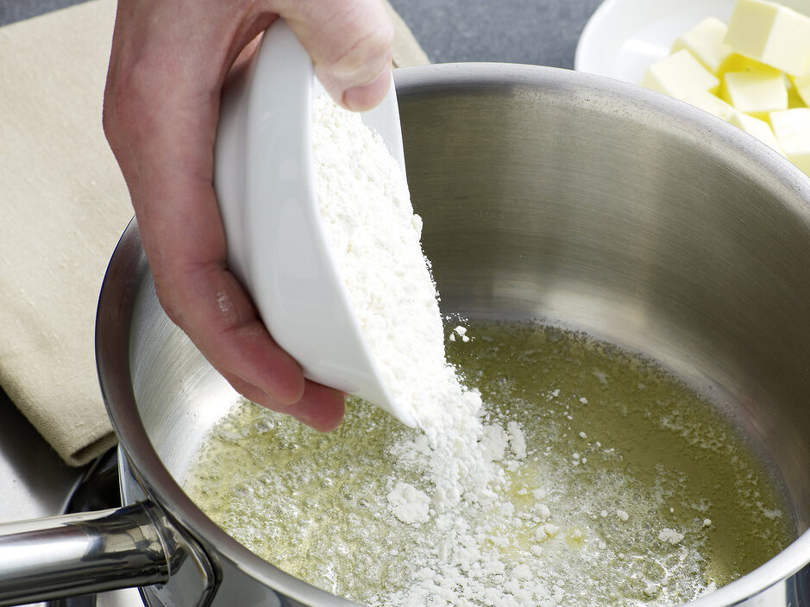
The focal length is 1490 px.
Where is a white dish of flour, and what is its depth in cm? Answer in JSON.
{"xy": [329, 237], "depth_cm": 32.9}
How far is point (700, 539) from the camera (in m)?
0.41
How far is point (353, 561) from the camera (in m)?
0.40
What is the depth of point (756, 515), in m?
0.42
